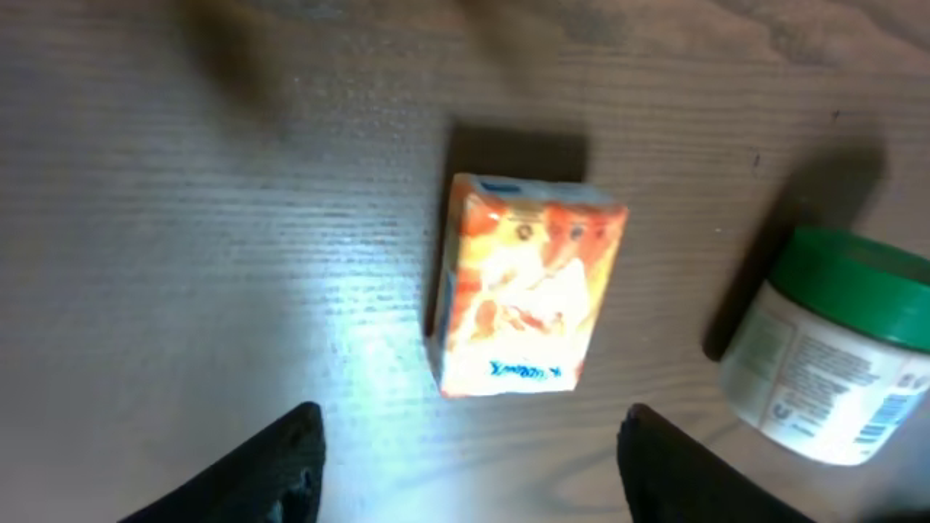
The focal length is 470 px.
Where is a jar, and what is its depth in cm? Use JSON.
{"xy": [834, 349], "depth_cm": 17.6}
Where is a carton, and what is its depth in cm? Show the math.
Position in the image: (526, 285)
Edges: (515, 392), (541, 180)
Size in the image = sqrt((541 - 515)^2 + (392 - 180)^2) = 214 px
Actual size: about 7.4 cm
Distance = focal length * actual size / size in the image = 470 * 7.4 / 214 = 16.3 cm
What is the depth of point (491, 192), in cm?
14.2
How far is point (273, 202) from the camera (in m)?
0.142
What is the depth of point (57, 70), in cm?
11.3
